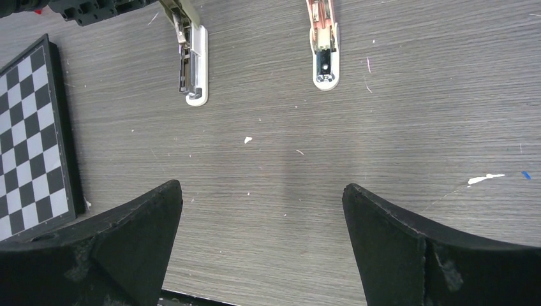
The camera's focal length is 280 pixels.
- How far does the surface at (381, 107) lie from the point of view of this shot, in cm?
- 27.3cm.
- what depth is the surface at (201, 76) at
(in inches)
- 13.5in.
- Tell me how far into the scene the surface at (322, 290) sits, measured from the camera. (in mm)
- 279mm.
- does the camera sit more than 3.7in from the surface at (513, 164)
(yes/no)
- Yes.
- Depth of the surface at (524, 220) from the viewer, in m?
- 0.225m.
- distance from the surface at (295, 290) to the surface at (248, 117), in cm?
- 19.8cm.
